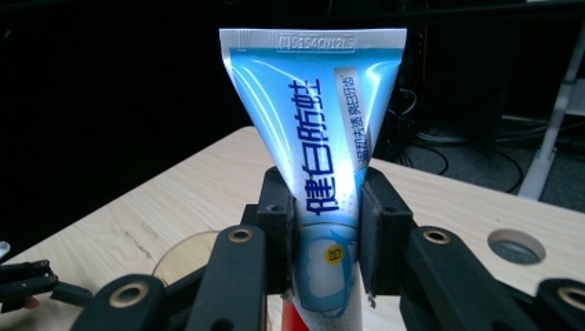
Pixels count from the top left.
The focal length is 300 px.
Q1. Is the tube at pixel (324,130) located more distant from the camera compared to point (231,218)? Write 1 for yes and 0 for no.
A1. 0

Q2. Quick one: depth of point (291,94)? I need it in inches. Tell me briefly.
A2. The range from the camera to point (291,94) is 3.3 in.

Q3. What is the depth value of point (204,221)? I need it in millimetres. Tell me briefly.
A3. Point (204,221) appears at a camera distance of 437 mm.

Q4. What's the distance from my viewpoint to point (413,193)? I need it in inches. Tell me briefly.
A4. Measured from the camera, point (413,193) is 15.8 in away.

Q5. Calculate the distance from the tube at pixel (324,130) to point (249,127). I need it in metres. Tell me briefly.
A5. Between the tube at pixel (324,130) and point (249,127), the distance is 0.614 m.

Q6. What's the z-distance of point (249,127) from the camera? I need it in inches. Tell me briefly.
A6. Point (249,127) appears at a camera distance of 26.9 in.

